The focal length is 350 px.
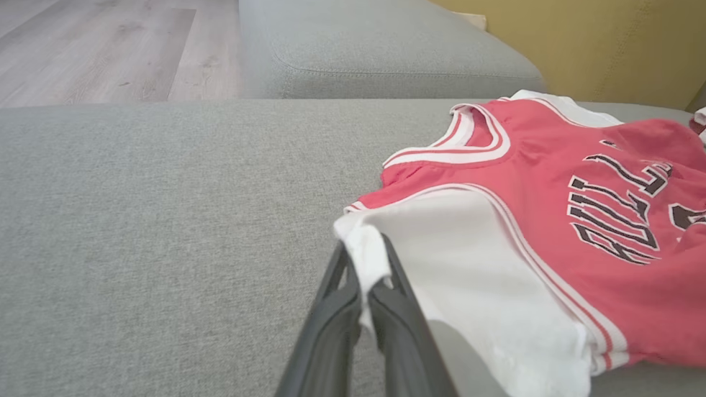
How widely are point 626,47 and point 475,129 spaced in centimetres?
52.7

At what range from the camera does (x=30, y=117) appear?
30.3cm

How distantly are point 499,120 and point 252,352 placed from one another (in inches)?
11.50

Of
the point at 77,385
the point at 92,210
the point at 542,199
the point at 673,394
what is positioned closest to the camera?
the point at 77,385

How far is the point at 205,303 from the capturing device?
6.43 inches

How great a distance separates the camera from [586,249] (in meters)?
0.196

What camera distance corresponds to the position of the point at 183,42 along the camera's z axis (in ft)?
5.102

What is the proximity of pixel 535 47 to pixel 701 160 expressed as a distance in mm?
579

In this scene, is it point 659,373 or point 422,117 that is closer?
point 659,373

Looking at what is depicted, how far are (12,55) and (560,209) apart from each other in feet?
6.002

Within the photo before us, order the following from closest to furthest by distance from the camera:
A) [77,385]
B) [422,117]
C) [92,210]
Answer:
[77,385] → [92,210] → [422,117]

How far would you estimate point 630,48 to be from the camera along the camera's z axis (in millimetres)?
614

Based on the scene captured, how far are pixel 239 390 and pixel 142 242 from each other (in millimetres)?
100

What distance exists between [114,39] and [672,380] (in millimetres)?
1951

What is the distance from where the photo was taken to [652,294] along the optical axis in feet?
0.519

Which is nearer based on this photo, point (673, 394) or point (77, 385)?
point (77, 385)

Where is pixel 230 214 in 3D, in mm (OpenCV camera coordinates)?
(-72, 10, 210)

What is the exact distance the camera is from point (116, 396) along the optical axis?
130 millimetres

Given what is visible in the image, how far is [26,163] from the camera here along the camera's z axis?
240 mm

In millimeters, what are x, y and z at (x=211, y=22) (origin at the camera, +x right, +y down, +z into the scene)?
(-726, -908, 1848)

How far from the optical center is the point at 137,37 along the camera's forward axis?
1.549m

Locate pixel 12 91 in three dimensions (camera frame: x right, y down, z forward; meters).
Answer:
(-1.049, -0.331, 1.074)

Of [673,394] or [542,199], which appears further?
[542,199]
